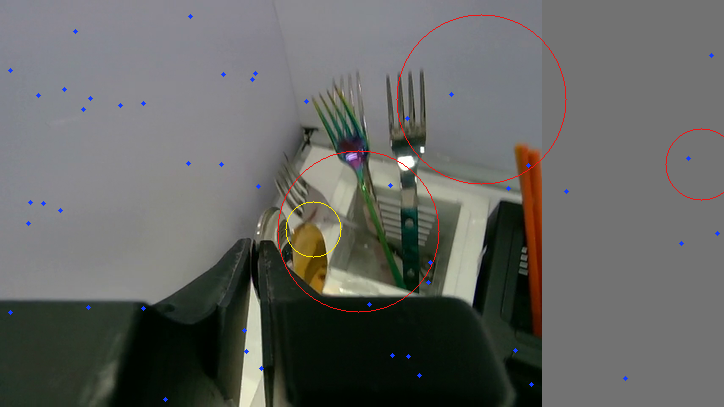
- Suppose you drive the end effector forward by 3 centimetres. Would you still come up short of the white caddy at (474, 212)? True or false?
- true
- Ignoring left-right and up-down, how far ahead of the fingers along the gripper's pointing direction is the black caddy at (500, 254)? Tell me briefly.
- Estimated 2.8 centimetres.
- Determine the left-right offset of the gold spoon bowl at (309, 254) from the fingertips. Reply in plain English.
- 2.9 centimetres right to line up with the gold spoon bowl at (309, 254).
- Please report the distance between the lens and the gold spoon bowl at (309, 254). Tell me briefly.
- The gold spoon bowl at (309, 254) sits about 18.8 centimetres away.
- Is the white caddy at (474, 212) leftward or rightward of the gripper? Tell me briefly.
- It's right for the white caddy at (474, 212).
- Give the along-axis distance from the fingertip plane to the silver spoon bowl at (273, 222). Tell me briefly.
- 1.1 centimetres along the approach axis.
